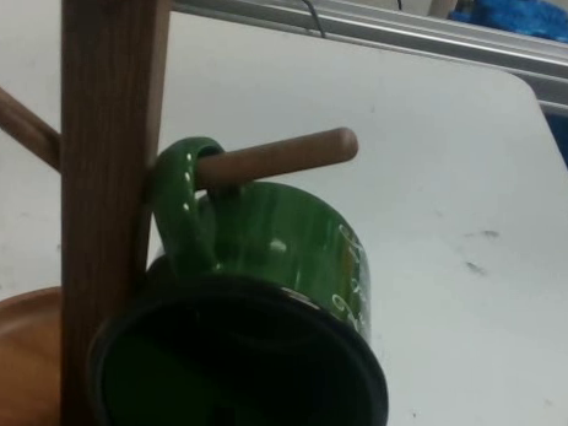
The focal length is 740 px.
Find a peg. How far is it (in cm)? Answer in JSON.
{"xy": [274, 158], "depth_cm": 20.5}
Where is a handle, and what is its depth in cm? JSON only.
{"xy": [180, 199], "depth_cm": 20.5}
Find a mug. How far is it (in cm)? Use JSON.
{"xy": [238, 394], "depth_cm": 26.4}
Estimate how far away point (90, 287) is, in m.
0.23
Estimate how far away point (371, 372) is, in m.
0.20
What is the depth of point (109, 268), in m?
0.22
